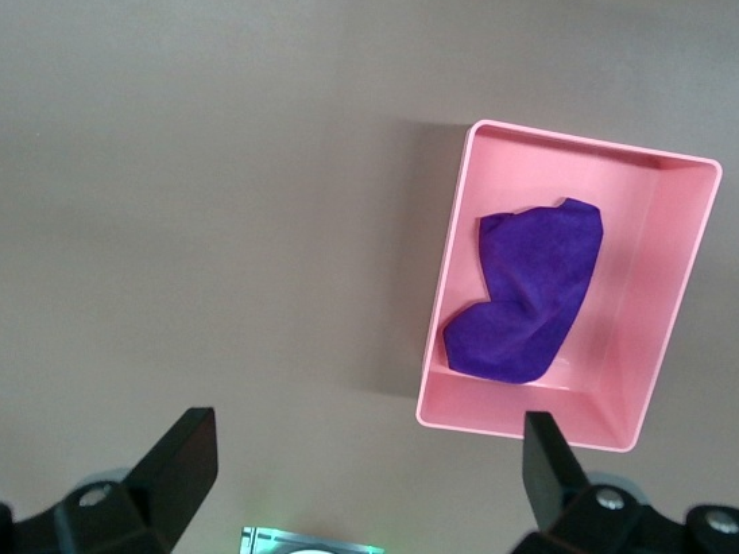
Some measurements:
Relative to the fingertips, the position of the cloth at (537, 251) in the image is higher.
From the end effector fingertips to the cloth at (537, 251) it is 43.8 centimetres.
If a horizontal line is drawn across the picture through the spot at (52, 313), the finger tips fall below it.
